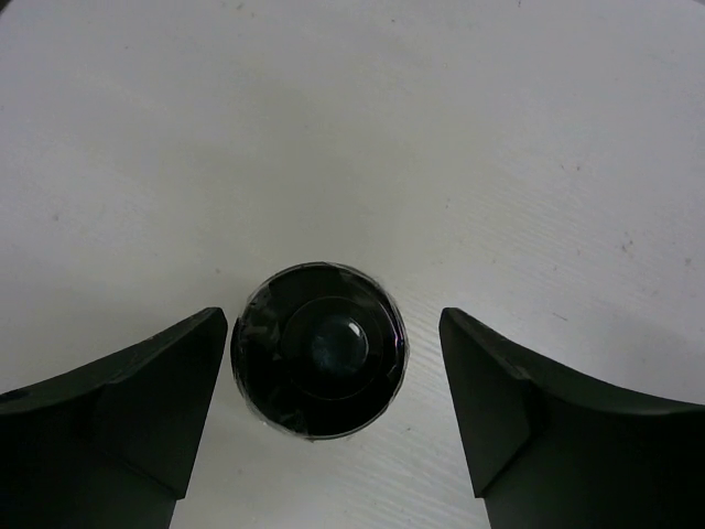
| the black-capped bottle located at (321,349) distance to camera | 127 millimeters |
| the surface at (503,453) depth estimate | 90 millimeters |
| depth of the surface at (197,266) | 247 millimeters |
| camera-to-surface at (325,201) distance | 262 millimeters |
| depth to the surface at (280,222) | 257 millimeters |
| measured depth of the surface at (691,220) | 282 millimeters |
